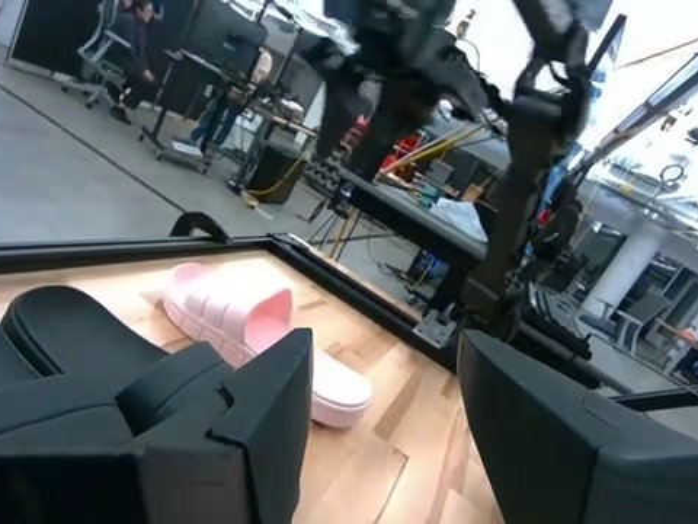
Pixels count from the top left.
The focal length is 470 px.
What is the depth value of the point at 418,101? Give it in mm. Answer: 395 mm
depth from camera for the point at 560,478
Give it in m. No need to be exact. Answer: 0.07 m
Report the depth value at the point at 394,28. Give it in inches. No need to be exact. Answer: 14 in
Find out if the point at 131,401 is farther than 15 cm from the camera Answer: Yes
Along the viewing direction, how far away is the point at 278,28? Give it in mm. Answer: 3625 mm
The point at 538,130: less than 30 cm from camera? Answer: No
